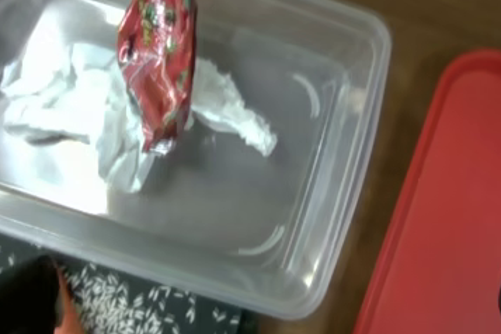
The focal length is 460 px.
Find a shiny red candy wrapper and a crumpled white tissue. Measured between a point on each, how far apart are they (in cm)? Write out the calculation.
Shiny red candy wrapper: at (157, 47), depth ≈ 30.7 cm
Crumpled white tissue: at (65, 104), depth ≈ 32.6 cm
Offset in the image plane ≈ 8.2 cm
Depth offset = 32.6 − 30.7 = 1.9 cm
Total distance = √(offset in the image plane² + depth offset²) = √(8.2² + 1.9²) = 8.4 cm
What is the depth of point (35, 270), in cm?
8.7
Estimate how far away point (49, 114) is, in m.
0.323
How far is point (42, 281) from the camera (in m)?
0.089
